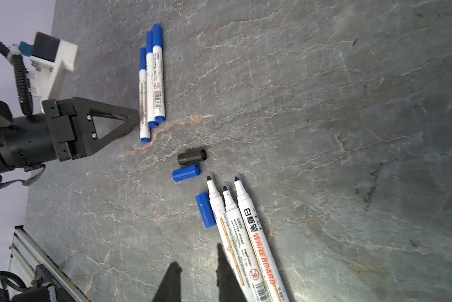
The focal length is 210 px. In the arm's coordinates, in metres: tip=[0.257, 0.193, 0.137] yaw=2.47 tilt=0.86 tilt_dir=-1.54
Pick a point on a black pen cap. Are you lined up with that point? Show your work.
Black pen cap: at (191, 155)
Going straight down, the gripper lands at: (279, 229)
Offset right in the image ≈ -0.090 m
Offset up in the image ≈ 0.069 m
Image right, in the arm's axes = (cos(yaw), sin(yaw)) = (cos(2.47), sin(2.47)) = (-0.783, 0.622)
Image up, in the arm's axes = (-sin(yaw), cos(yaw)) = (-0.622, -0.783)
Move = offset right × image right + offset up × image up = -0.090 × (-0.783, 0.622) + 0.069 × (-0.622, -0.783) = (0.028, -0.110) m
Target = tip + move = (0.257, 0.193) + (0.028, -0.110) = (0.285, 0.083) m
Distance to move = √(0.028² + (-0.110)²) = 0.114 m
Lined up (within 0.02 m)? 0.114 ≥ 0.02, so no
